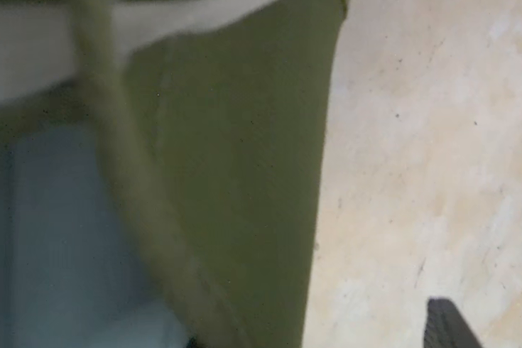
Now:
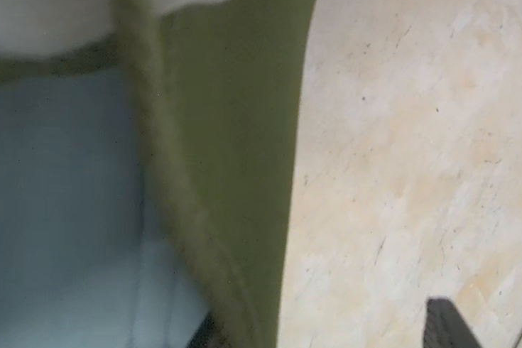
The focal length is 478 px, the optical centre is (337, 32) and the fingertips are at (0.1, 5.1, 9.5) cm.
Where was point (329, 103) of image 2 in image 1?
[361, 122]
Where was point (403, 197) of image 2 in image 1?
[442, 215]
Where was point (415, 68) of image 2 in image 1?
[450, 81]
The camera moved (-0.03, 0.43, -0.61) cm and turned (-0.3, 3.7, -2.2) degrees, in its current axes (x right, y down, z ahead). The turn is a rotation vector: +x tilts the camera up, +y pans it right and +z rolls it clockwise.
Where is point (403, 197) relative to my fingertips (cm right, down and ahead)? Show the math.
In image 1: (442, 215)
Lens distortion: small
With the camera's turn undone = (442, 215) rotated by (0.3, -3.7, 2.2) degrees = (403, 213)
Disparity in y = 213 - 197 = 16 px
Pixels from centre = 213 - 32 = 181 px
Depth = (focal length · move down - pixels from centre · move ahead) / disparity = (478 · 0.43 - 181 · (-0.61)) / 16 = (205.54 - (-110.41)) / 16 = 315.95 / 16 = 19.7 cm
Right of the camera ≈ 2.7 cm
Down from the camera ≈ 6.3 cm
From the fingertips = (right, down, depth) - fingertips = (2.7, 6.3, 19.7) - (0.1, 5.1, 9.5) = (2.6, 1.2, 10.2) cm
Would the fingertips close on that exact spot? no
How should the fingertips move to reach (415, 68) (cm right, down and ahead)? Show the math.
In image 1: (450, 81)
Lens distortion: small, but non-square pixels can throw off triangulation
Depth ≈ 18.6 cm
Right of the camera = (x - centre x) · depth / focal length = (415 - 337) · 18.6 / 478 = 3.0 cm
Down from the camera = (y - centre y) · depth / focal length = (68 - 32) · 18.6 / 478 = 1.4 cm
From the fingertips = (right, down, depth) - fingertips = (3.0, 1.4, 18.6) - (0.1, 5.1, 9.5) = (2.9, -3.7, 9.1) cm
Would the fingertips close on that exact spot? no
